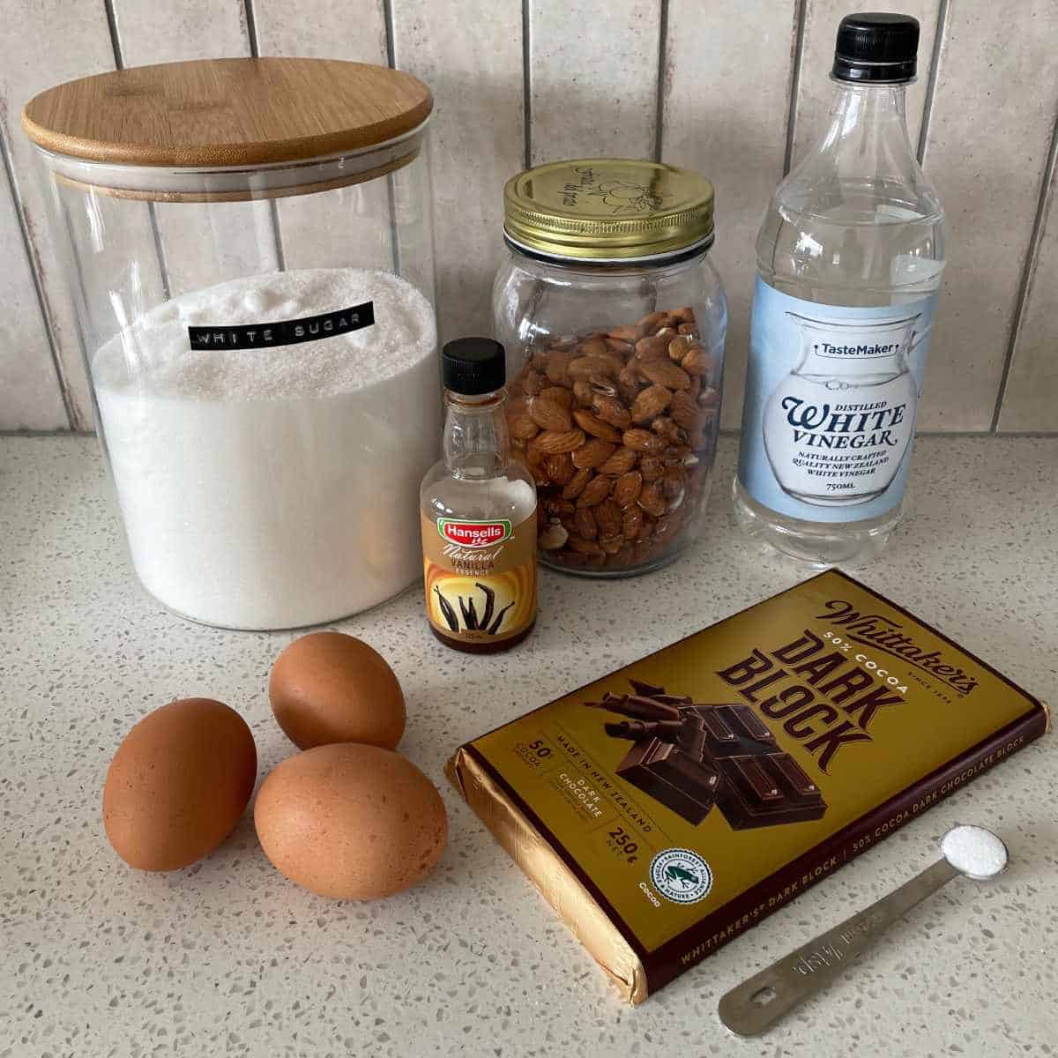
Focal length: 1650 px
Prompt: the glass jar of almonds at <614, 355> how wide
Answer in inches. A rough figure will do.
Response: 3 inches

Prompt: the white vinegar bottle at <845, 317> how wide
Answer in inches. A rough figure will do.
Response: 3 inches

Prompt: the glass storage jar at <255, 324> how wide
Answer in inches. A rough figure will do.
Response: 5 inches

Prompt: Distance from camera: which is greater, the glass jar of almonds at <614, 355> or the measuring spoon at <853, 935>?
Response: the glass jar of almonds

Prompt: How far is the white vinegar bottle at <845, 317> from me, looking through this camera (inches)? A rough figure will do.
Response: 26 inches

Prompt: Compute the depth of the glass storage jar at <255, 324> in camera coordinates. Answer in inches. A rough figure will do.
Response: 24 inches

Prompt: Give the depth of the wooden lid at <226, 112> relative to the camera. Answer in inches. A rough figure will do.
Response: 24 inches

Prompt: Between the white vinegar bottle at <845, 317> and the wooden lid at <226, 112>, who has larger size in reality?
Response: the white vinegar bottle

